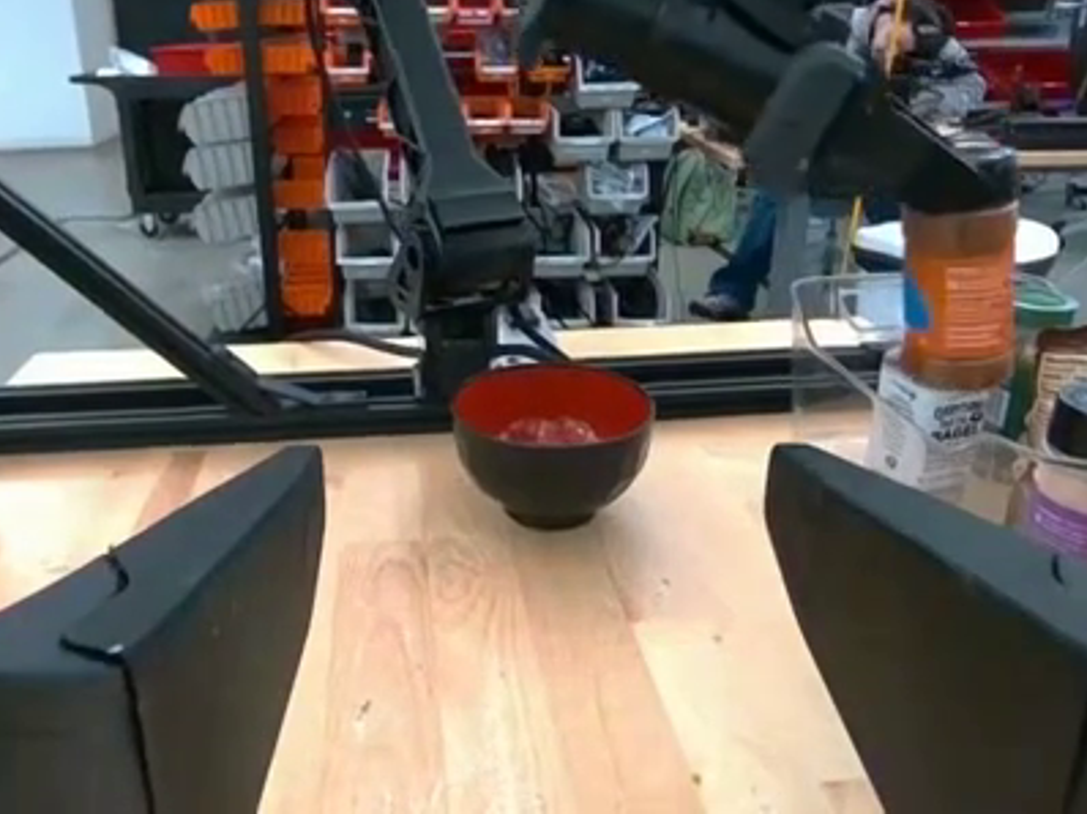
The real-world width of the bowl at (553, 482) is close to 4.0 inches.
